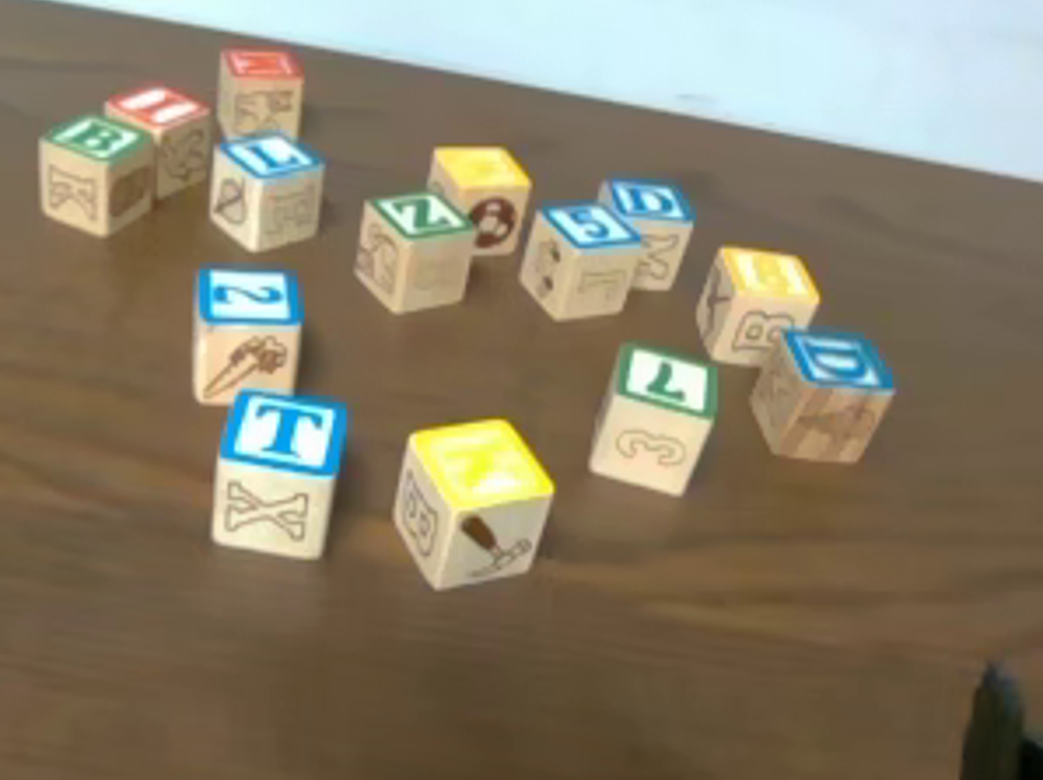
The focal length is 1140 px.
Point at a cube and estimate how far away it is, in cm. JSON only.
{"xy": [827, 383], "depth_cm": 34.7}
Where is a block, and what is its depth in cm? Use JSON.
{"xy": [470, 487], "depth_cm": 28.4}
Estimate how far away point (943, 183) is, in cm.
54.8
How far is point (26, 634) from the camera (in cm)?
26.7
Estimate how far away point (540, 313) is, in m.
0.408
